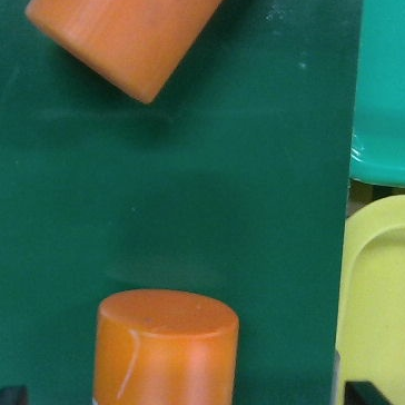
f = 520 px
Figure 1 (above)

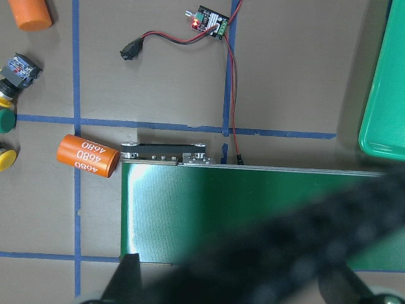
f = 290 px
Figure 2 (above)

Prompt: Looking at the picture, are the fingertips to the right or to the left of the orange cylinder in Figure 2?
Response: right

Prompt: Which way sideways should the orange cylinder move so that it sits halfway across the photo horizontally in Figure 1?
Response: right

